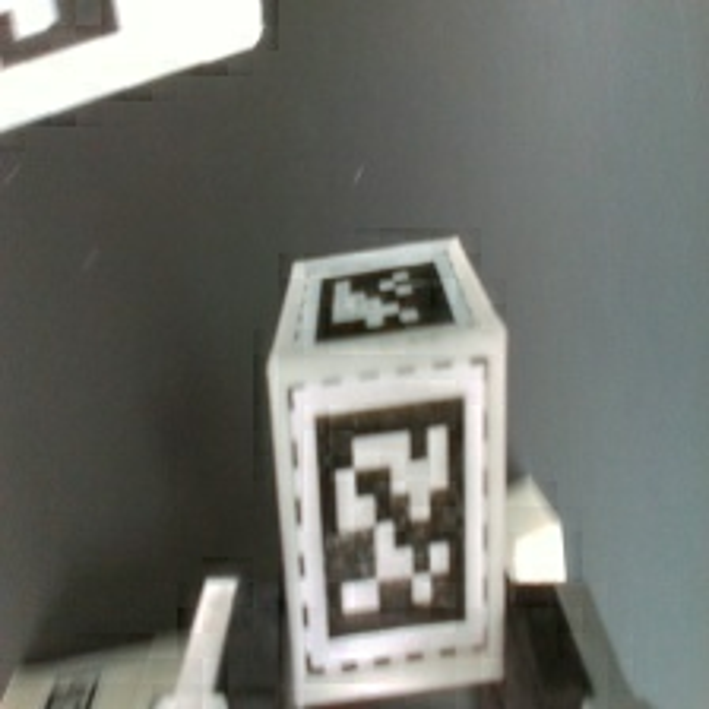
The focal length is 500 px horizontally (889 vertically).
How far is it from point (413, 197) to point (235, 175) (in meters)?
0.069

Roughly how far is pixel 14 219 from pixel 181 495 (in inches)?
3.32

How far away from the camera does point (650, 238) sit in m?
0.214

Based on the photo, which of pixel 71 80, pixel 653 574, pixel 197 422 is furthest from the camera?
pixel 653 574

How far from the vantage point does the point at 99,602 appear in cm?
21.0

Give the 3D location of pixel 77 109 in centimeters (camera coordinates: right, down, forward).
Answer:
(-10.2, -4.9, 18.1)

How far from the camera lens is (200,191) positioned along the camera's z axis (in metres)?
0.191

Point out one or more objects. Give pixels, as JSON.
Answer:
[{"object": "small tagged chair block", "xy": [387, 476]}]

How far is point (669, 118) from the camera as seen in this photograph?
20.7 centimetres

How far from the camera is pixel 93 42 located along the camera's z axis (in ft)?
0.587

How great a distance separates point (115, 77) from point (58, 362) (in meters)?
0.066

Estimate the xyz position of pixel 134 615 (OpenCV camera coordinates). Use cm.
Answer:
(-9.5, 6.4, 21.3)

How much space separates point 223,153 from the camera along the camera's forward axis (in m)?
0.190

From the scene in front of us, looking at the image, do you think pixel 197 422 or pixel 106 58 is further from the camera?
pixel 197 422

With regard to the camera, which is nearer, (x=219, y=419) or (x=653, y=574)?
(x=219, y=419)

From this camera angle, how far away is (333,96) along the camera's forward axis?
0.191 m

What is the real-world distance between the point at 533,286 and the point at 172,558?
6.49 inches

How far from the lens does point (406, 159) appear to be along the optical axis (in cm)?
19.7
